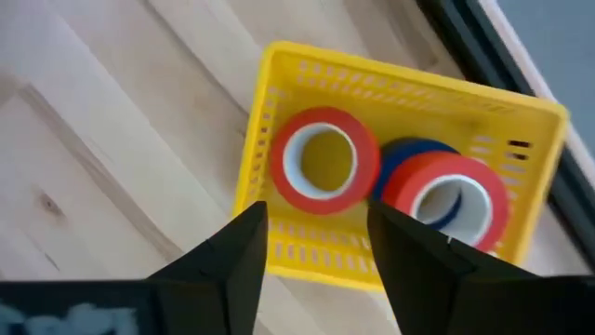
From the wrist cam's point of view, where is the yellow basket at (260, 140) relative to the gripper's aim, horizontally and vertically in millimetres? Answer: 29 to the left; 13 up
Distance the end effector must still advance to come level with the yellow basket at (260, 140) in millimetres? Just the number. Answer: 58
